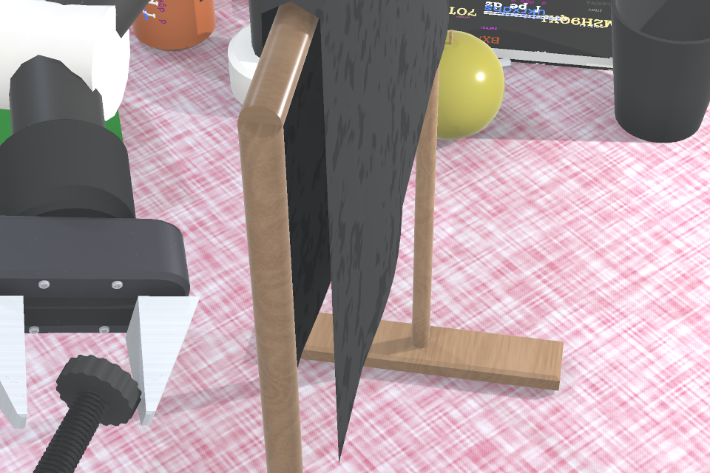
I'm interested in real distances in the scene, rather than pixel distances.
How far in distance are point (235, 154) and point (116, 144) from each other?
0.779 feet

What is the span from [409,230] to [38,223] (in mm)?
289

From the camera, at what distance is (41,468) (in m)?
0.634

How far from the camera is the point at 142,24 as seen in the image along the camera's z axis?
3.387ft

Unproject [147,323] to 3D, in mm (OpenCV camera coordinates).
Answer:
(-97, 41, 682)

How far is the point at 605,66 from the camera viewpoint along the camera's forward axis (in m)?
1.026

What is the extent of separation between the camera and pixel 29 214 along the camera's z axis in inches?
27.16

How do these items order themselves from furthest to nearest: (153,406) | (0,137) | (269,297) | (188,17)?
1. (188,17)
2. (0,137)
3. (153,406)
4. (269,297)

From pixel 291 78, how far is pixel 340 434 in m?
0.158

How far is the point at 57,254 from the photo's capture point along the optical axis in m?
0.677

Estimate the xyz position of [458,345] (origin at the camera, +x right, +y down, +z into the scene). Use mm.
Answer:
(58, 62, 822)

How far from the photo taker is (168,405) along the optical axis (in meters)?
0.808

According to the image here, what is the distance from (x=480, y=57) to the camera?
0.933 m

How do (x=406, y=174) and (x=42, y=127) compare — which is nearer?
(x=406, y=174)

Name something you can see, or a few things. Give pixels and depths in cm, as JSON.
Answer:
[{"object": "bolt", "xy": [89, 406], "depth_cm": 65.8}]

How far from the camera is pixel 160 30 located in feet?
3.373

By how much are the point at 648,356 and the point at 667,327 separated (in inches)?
1.04

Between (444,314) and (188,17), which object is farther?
(188,17)
